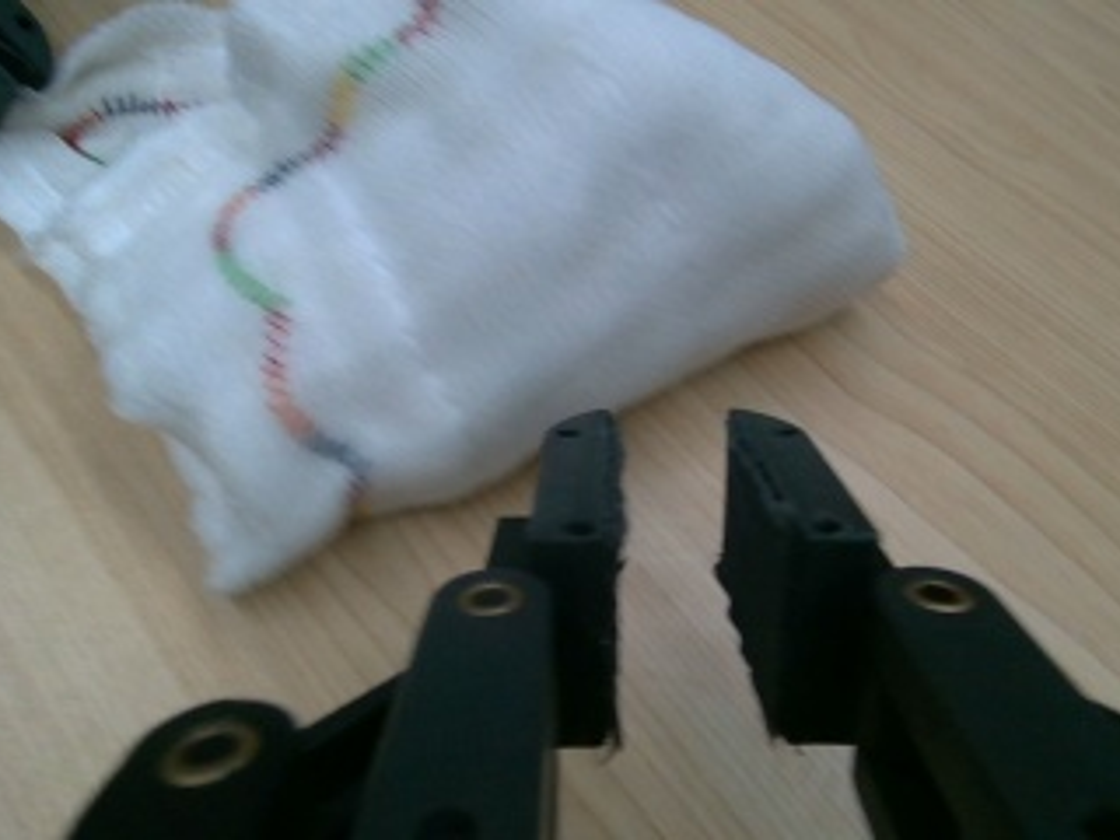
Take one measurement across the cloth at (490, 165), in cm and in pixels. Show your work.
Actual span ≈ 13.9 cm
Edges: (93, 342), (745, 52)
Span in pixels = √((745 − 93)² + (342 − 52)²) = 714 px
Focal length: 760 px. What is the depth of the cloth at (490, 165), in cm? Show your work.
Depth = focal length × actual span / span in pixels = 760 × 13.9 / 714 = 14.8 cm
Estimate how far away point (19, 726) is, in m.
0.121
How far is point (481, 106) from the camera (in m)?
0.140
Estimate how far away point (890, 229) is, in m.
0.171
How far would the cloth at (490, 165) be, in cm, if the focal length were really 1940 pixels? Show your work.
Depth = focal length × actual span / span in pixels = 1940 × 13.9 / 714 = 37.8 cm
